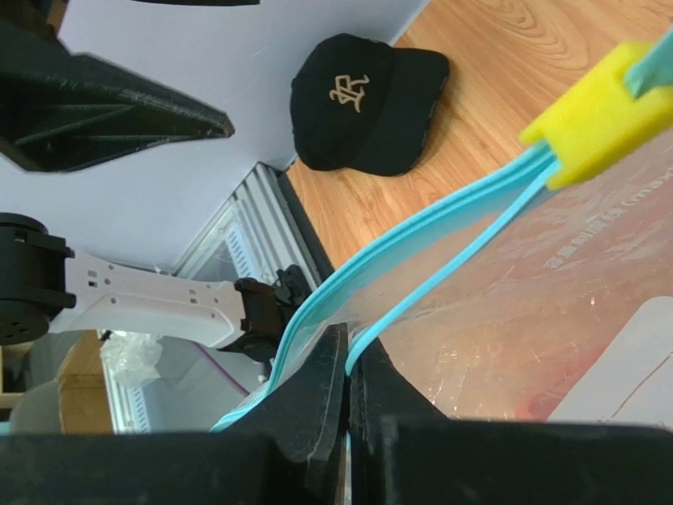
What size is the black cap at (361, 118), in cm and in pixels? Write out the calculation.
Physical size ≈ 16.6 cm
Endpoints: (352, 168), (377, 41)
Size in the image = √((377 − 352)² + (168 − 41)²) = 129 px
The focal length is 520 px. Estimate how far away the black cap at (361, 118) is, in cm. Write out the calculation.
Depth = focal length × physical size ÷ size in the image = 520 × 16.6 ÷ 129 = 66.9 cm
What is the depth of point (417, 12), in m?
0.712
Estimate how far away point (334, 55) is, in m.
0.652
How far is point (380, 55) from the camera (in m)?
0.659
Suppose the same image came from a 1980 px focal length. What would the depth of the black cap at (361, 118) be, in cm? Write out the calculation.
Depth = focal length × physical size ÷ size in the image = 1980 × 16.6 ÷ 129 = 254.8 cm
